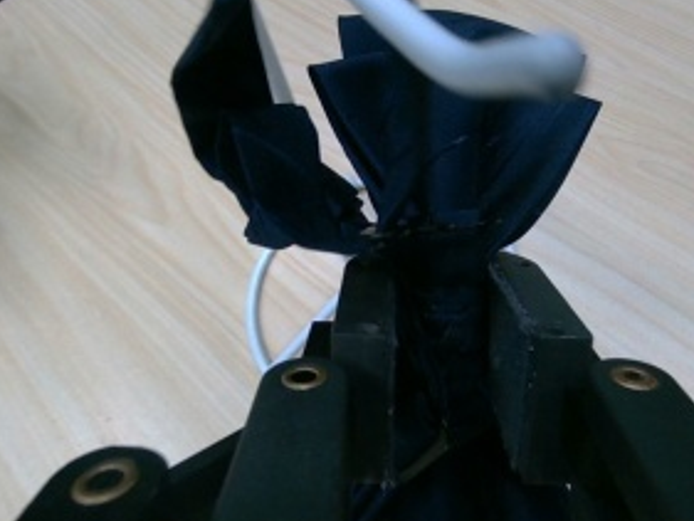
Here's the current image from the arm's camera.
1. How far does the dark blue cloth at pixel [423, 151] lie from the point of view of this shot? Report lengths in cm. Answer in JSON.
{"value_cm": 8.6}
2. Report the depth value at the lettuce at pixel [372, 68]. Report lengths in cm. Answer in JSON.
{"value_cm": null}
